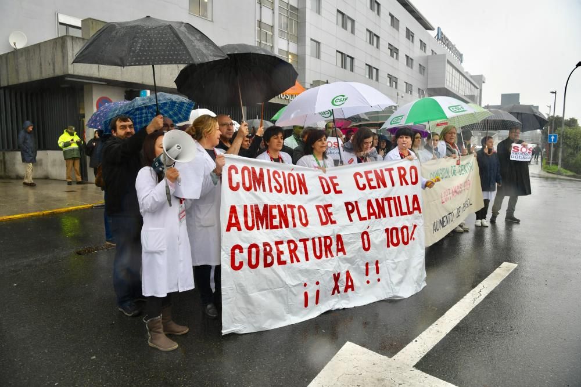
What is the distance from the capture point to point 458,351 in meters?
3.12

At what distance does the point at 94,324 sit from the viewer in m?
3.60

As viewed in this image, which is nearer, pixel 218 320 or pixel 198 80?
pixel 218 320

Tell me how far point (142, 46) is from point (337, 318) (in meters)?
2.84

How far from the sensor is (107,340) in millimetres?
3299

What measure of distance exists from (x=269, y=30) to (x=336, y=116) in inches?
808

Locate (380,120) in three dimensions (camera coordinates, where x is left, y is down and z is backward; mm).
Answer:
(-3089, -2519, -14195)

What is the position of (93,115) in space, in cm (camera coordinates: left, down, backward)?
(270, -107, -566)

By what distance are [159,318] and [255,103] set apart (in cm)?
299

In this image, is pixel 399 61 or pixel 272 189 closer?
pixel 272 189

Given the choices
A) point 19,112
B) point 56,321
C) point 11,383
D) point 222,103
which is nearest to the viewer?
point 11,383

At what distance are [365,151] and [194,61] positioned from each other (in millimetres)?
2924

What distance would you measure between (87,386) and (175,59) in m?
2.41

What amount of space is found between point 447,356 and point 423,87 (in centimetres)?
5539

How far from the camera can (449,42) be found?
66.7 m

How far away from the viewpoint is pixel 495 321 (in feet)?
12.0

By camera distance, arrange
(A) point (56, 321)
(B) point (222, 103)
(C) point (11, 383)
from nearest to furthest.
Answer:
(C) point (11, 383)
(A) point (56, 321)
(B) point (222, 103)

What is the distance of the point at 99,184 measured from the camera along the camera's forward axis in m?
4.89

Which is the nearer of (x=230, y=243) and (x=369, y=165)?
(x=230, y=243)

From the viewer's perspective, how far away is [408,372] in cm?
284

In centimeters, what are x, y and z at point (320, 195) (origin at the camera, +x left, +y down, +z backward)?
(-29, 2, -396)

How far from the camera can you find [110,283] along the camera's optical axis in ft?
15.2

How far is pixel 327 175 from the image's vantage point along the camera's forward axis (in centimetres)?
406
